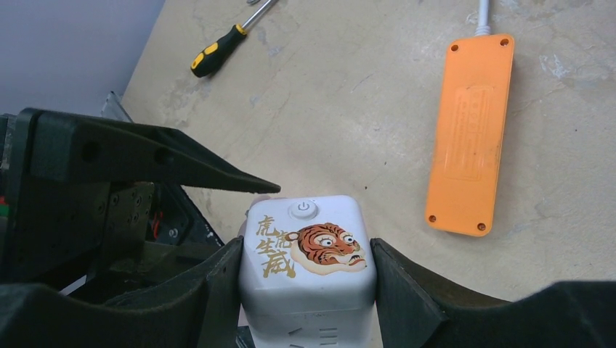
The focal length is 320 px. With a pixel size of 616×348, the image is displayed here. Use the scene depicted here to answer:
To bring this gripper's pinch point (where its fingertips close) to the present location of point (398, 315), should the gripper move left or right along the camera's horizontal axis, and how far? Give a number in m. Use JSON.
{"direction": "right", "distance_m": 0.026}

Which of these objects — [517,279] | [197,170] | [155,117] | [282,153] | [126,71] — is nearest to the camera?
[197,170]

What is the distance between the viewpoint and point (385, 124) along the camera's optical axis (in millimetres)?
321

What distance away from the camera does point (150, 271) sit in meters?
0.166

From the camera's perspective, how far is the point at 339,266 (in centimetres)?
12.4

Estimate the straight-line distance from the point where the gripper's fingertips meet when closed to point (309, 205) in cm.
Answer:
1.3

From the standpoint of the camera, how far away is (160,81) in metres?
0.561

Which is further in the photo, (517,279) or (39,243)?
(517,279)

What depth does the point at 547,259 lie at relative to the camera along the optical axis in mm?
238

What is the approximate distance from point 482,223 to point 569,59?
14.6cm

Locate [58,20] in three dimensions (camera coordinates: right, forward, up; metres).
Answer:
(-0.429, 0.524, 0.266)

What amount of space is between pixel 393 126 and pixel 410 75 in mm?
53

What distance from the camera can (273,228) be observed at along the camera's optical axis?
0.466ft

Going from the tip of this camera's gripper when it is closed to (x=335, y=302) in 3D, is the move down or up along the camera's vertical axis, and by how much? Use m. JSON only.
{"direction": "down", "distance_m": 0.021}

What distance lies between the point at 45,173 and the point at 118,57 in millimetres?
635

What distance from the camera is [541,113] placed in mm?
250

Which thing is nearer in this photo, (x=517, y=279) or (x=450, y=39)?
(x=517, y=279)

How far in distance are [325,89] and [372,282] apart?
0.286 meters

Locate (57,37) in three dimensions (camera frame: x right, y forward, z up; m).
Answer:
(-0.441, 0.537, 0.244)

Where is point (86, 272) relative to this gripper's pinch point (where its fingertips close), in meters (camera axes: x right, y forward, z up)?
(-0.112, 0.007, -0.021)

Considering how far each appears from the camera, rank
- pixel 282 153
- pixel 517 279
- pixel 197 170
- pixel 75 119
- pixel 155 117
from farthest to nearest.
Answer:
1. pixel 155 117
2. pixel 282 153
3. pixel 517 279
4. pixel 197 170
5. pixel 75 119

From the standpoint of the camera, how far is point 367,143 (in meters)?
0.330

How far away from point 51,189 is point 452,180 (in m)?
0.249

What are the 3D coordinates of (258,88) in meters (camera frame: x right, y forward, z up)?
(-0.074, 0.424, 0.121)

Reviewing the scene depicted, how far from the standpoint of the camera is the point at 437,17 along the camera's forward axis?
11.93 inches

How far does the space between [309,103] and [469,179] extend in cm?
20.4
